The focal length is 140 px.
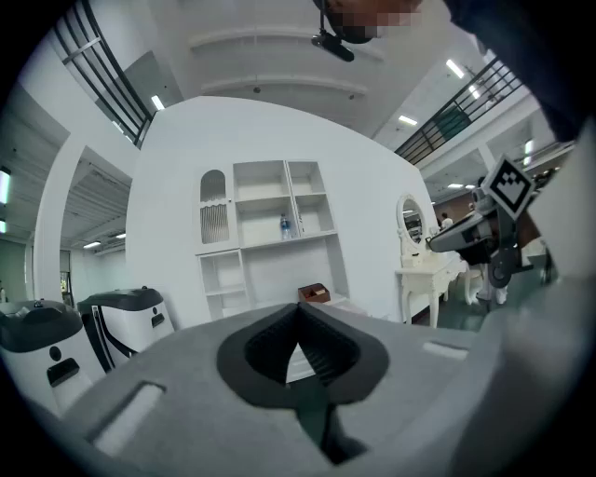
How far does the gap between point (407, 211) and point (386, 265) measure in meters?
0.82

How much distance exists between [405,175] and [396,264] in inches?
52.07

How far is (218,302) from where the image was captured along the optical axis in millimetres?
887

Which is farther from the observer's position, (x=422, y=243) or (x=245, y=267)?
(x=422, y=243)

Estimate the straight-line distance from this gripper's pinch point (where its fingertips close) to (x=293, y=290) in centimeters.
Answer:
110.0

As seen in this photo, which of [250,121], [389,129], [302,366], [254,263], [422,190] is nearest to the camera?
[302,366]

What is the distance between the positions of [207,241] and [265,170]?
0.72 meters

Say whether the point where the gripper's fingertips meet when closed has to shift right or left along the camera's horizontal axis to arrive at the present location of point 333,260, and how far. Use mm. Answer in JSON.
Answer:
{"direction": "right", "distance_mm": 285}

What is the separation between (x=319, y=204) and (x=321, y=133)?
1.02 m

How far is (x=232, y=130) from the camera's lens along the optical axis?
1.25 m

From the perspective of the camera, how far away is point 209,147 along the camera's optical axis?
117.3 cm

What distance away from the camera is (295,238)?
0.94 metres

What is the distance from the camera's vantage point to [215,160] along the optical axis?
1.16 meters

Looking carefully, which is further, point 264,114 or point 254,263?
point 264,114

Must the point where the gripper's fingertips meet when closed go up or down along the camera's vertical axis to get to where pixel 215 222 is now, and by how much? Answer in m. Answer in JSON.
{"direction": "up", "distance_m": 0.142}

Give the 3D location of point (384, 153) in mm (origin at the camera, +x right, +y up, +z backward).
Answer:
(1221, 1180, -1654)

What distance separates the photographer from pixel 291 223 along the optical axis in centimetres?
105.4

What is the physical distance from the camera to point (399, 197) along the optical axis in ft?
5.03

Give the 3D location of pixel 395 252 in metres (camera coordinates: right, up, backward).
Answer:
(1.072, -0.181, -1.374)

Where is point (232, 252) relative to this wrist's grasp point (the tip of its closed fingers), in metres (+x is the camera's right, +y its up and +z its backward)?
(-0.422, -0.054, -0.717)

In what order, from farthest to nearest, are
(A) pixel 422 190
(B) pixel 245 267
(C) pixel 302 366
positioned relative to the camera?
(A) pixel 422 190 → (B) pixel 245 267 → (C) pixel 302 366

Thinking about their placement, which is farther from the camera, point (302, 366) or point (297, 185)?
point (297, 185)

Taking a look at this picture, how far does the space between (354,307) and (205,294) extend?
2.917ft

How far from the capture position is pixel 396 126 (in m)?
3.15

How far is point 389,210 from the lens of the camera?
4.782 feet

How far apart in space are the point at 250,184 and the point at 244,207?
28.7cm

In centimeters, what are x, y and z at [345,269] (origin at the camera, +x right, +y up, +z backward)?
(34.7, -24.9, -98.3)
